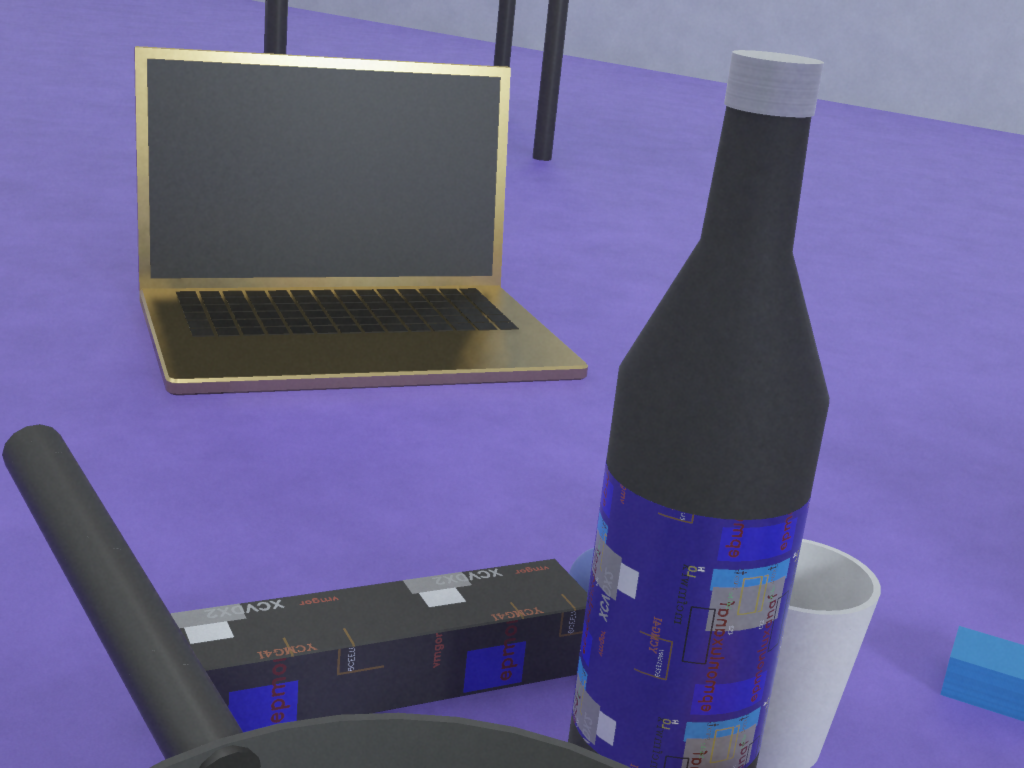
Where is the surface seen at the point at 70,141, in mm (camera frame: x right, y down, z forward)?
(-563, -309, 1624)

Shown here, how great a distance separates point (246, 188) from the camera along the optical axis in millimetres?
1065

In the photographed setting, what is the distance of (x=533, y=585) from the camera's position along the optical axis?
607mm

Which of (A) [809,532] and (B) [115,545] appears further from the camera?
(A) [809,532]

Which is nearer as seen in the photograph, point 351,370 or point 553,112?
point 351,370

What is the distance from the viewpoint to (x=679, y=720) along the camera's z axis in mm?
466

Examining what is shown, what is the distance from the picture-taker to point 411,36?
10.477ft

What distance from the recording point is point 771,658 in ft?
1.554

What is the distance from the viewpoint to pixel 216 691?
37.6 centimetres

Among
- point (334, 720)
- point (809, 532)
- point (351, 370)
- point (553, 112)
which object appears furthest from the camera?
point (553, 112)

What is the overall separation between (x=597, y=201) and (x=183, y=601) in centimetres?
105.7

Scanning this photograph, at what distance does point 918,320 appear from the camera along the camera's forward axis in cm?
123.6

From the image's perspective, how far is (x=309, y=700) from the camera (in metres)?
0.545

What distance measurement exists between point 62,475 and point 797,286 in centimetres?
26.2

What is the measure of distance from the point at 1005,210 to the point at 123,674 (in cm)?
167.7

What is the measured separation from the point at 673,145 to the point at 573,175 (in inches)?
14.56

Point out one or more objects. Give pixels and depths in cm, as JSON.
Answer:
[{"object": "laptop", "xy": [327, 225], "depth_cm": 109.6}, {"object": "box", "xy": [390, 642], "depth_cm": 55.2}]

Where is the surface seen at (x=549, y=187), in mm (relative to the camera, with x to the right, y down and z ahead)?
(49, -255, 1649)
